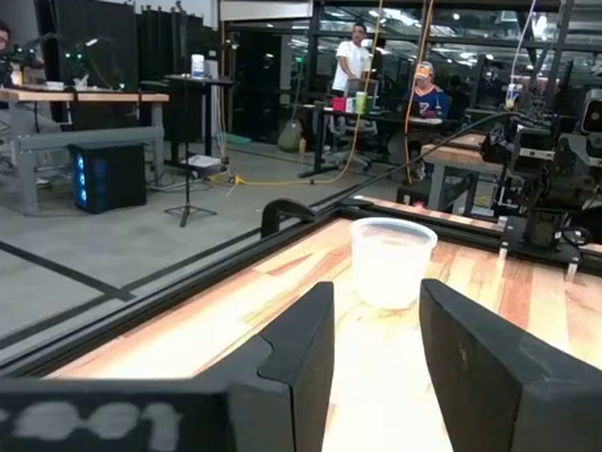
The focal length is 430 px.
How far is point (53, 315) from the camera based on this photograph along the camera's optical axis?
6.378ft

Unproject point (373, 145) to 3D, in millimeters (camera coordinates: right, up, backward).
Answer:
(716, 787, -4136)

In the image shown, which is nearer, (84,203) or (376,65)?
(84,203)

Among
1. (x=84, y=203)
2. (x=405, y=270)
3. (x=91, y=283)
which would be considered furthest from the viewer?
(x=84, y=203)

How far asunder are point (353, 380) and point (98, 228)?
9.538 feet

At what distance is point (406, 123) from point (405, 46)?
1.436 metres

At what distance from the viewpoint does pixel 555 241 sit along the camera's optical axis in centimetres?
65.0

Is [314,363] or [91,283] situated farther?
[91,283]

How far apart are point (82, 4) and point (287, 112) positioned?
2344 millimetres

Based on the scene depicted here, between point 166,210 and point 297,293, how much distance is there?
9.919 feet

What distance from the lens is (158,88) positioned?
3546 millimetres

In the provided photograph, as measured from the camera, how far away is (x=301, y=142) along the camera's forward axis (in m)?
4.914

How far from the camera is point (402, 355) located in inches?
16.41

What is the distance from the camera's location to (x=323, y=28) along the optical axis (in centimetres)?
466.2

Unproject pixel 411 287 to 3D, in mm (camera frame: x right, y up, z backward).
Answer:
(132, -73, -495)

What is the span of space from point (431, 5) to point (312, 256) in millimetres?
4259

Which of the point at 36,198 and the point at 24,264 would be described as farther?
the point at 36,198

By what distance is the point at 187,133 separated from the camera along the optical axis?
3653 mm

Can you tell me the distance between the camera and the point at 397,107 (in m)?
3.894

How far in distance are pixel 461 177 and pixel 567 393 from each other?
2106 mm

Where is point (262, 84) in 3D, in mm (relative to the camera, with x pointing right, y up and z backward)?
(-435, 1654, -5066)

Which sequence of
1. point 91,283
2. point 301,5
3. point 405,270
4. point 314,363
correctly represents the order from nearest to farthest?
point 314,363, point 405,270, point 91,283, point 301,5

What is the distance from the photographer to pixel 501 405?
63 mm
